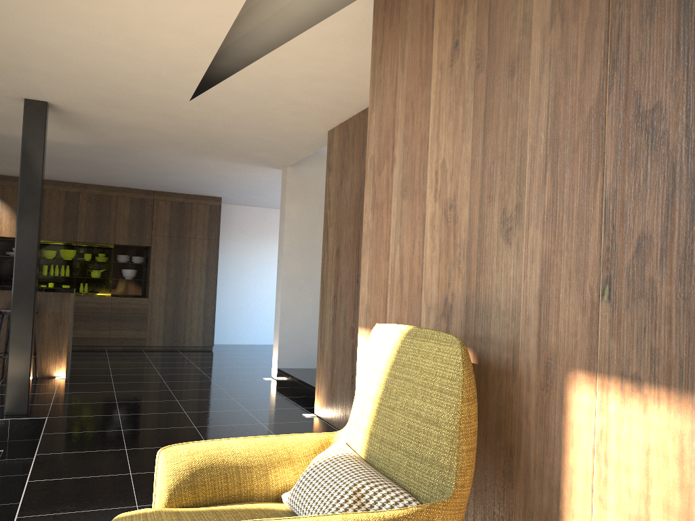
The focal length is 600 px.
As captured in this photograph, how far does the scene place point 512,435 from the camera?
1811mm

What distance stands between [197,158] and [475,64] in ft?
18.9

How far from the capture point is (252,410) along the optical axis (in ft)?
18.7

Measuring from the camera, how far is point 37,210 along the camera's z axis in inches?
203

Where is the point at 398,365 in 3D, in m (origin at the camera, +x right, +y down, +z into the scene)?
(0.16, 0.31, 1.91)

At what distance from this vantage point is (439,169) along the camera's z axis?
7.48 feet

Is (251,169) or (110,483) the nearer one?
(110,483)

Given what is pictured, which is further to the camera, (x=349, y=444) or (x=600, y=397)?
(x=349, y=444)

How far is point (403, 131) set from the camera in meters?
2.57

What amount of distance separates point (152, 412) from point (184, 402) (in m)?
0.54

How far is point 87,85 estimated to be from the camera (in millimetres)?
4716

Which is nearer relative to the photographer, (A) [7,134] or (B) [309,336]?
(A) [7,134]

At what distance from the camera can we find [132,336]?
33.0ft

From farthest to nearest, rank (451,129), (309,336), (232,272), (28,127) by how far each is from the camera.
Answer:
(232,272), (309,336), (28,127), (451,129)

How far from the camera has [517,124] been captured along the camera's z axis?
1.87 metres

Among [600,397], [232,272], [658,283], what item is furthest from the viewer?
[232,272]

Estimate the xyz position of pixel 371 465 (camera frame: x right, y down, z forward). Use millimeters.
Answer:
(75, 616, 1882)

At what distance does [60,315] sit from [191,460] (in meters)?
5.84

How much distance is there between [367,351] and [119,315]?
8.73 meters

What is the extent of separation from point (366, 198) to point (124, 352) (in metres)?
7.83

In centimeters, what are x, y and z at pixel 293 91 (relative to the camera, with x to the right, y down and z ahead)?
(-41, -136, 463)

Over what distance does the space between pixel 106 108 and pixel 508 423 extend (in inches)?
187

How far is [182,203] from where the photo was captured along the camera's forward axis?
10.4 metres
